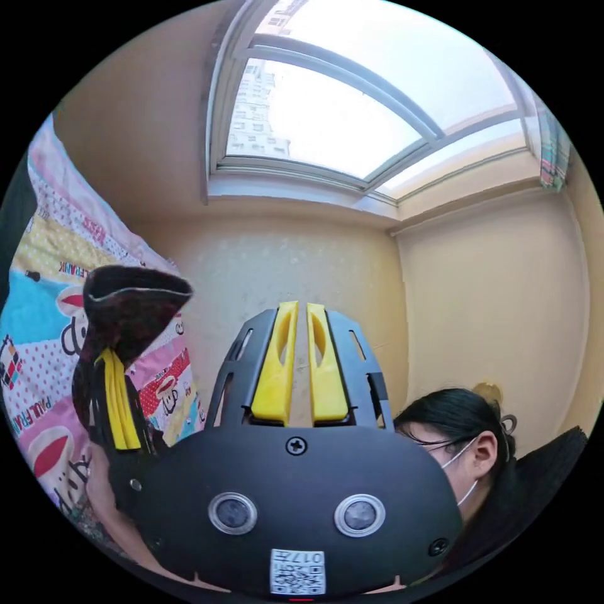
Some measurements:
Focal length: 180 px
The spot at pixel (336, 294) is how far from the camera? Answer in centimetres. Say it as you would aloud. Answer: one hundred forty-five centimetres
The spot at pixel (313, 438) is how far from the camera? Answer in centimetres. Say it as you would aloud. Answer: five centimetres
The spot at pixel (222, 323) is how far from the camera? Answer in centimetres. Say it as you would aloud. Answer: one hundred nine centimetres
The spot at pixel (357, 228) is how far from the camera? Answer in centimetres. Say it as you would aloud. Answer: one hundred fifty-five centimetres
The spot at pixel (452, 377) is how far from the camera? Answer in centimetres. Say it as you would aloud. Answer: one hundred forty centimetres
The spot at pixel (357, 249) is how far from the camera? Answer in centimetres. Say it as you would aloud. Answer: one hundred fifty-four centimetres
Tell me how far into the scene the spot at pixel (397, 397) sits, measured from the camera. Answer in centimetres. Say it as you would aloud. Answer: one hundred eighty-five centimetres
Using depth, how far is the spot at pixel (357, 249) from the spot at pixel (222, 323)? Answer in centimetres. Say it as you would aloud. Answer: one hundred twenty-nine centimetres
